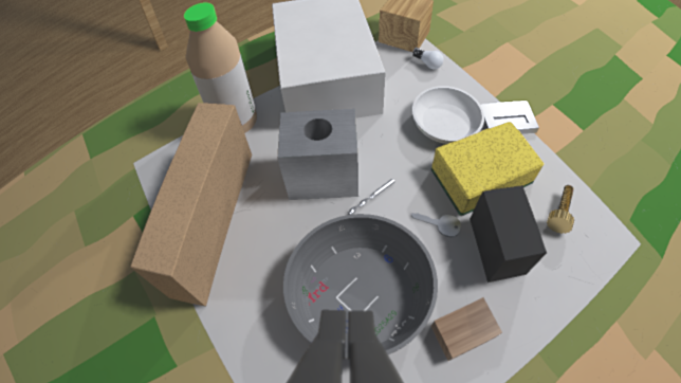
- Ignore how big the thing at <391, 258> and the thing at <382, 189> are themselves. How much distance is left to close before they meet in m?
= 0.027
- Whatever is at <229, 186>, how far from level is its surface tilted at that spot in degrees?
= 90
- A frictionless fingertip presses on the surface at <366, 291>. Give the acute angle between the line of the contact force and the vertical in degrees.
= 0
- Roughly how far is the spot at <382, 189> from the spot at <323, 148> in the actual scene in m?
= 0.090
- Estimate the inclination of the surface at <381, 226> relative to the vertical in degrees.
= 11
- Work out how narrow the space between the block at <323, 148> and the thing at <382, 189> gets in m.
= 0.007
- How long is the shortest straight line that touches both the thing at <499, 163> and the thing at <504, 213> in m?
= 0.006
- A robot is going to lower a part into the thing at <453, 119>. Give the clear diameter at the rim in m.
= 0.078
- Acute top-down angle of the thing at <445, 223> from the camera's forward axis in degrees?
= 64
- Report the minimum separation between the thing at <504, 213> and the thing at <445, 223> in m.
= 0.011
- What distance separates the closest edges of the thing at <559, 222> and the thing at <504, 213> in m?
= 0.036
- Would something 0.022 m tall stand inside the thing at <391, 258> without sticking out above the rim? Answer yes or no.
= Yes.
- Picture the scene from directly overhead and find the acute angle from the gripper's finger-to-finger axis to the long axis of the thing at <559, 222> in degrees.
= 63
